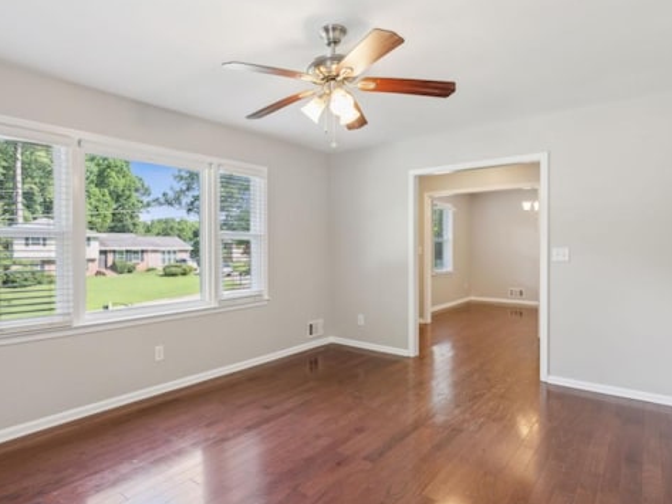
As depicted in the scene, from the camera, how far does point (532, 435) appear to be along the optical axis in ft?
9.92

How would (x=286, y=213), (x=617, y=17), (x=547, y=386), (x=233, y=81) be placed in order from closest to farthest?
(x=617, y=17)
(x=233, y=81)
(x=547, y=386)
(x=286, y=213)

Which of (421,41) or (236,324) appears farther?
(236,324)

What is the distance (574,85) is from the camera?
3.36m

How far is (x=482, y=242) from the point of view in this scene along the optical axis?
952 centimetres

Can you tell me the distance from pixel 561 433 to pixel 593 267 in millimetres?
1559

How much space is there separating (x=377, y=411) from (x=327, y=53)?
2590 millimetres

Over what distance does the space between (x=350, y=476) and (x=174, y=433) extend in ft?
4.12

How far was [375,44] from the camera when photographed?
1.95 m

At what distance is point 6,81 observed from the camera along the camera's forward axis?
8.39 ft

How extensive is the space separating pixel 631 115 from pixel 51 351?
4875 millimetres

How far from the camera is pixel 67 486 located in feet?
7.00

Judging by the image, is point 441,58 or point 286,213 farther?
point 286,213

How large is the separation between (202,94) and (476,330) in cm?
513

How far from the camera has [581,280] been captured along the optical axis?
13.1 ft

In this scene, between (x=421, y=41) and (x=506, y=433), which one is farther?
(x=506, y=433)

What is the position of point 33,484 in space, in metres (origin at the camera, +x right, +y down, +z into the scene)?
(-1.64, 1.26, 2.12)

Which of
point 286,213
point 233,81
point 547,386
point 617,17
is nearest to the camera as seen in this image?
point 617,17

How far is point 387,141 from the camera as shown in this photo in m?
4.91

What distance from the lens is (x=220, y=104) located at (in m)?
3.47

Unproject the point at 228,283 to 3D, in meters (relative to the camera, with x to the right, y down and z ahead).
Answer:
(-1.10, 0.32, 4.19)

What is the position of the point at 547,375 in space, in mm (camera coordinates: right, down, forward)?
(1918, 1136, 4139)

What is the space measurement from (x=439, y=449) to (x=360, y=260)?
2798 millimetres
